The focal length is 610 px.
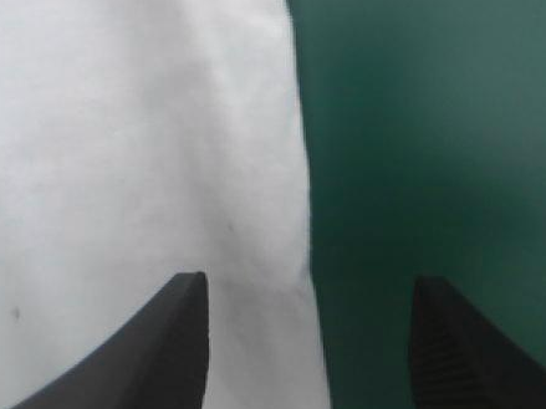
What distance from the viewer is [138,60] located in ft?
0.477

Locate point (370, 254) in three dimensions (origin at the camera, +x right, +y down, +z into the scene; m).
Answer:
(0.024, 0.012, 0.151)

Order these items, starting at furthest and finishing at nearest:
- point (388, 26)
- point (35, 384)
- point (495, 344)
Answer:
point (35, 384) > point (388, 26) > point (495, 344)

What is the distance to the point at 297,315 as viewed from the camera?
0.150 meters

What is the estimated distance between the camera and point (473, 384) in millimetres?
85

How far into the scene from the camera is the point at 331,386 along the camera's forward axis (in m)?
0.161

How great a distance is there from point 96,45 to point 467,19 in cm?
8.7

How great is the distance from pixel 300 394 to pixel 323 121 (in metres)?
0.069

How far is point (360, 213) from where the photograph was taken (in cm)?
14.9

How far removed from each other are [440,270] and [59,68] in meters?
0.104

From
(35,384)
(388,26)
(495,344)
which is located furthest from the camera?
(35,384)

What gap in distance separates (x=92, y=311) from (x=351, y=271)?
6.5 cm

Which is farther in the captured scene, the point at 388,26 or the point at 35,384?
the point at 35,384

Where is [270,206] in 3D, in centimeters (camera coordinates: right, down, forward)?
(-0.1, 0.1, 14.6)

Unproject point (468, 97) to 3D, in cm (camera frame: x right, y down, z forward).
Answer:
(4.5, -2.5, 13.9)

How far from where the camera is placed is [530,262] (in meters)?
0.147

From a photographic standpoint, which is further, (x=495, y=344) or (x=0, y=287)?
(x=0, y=287)

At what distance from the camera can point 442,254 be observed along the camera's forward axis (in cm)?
14.9

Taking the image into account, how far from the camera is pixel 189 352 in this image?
0.354 ft

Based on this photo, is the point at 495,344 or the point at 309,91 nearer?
the point at 495,344

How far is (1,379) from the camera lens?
0.166 meters

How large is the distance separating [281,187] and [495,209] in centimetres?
5.1

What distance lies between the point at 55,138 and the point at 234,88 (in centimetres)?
4.6
